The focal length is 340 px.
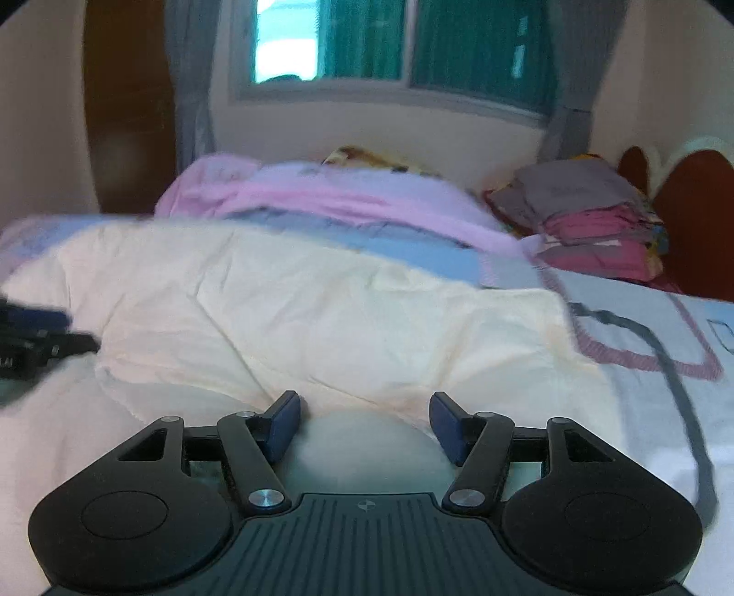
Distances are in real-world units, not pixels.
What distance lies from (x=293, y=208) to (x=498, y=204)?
112.4 cm

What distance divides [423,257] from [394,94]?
1.50m

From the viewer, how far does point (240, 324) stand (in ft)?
0.56

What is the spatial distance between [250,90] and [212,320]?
1888 millimetres

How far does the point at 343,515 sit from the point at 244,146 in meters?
2.00

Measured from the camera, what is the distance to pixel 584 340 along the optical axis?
0.28 meters

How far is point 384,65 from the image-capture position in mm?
1382

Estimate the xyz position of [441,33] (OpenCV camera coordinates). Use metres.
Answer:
(0.355, -1.427, 1.231)

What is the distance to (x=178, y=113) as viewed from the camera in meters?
1.41

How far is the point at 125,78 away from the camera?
4.340 ft

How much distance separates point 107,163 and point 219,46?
1188 mm

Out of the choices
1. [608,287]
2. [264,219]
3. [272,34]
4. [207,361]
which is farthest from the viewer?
[272,34]

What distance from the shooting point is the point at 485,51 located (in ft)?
4.10

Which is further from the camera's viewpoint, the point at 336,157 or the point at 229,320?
the point at 336,157

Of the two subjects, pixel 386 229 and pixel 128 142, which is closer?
pixel 386 229

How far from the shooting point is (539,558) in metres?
0.04

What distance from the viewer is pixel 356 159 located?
4.312 feet

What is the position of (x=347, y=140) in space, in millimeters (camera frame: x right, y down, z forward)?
(-116, -926, 1584)

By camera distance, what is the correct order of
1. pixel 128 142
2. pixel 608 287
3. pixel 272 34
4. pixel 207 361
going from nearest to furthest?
1. pixel 207 361
2. pixel 608 287
3. pixel 272 34
4. pixel 128 142

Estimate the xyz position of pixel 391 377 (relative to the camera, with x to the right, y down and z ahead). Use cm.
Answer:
(1.0, 2.5, 15.1)

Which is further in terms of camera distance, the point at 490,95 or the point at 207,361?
the point at 490,95

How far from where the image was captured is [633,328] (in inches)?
11.90

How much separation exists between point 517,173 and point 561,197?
366mm
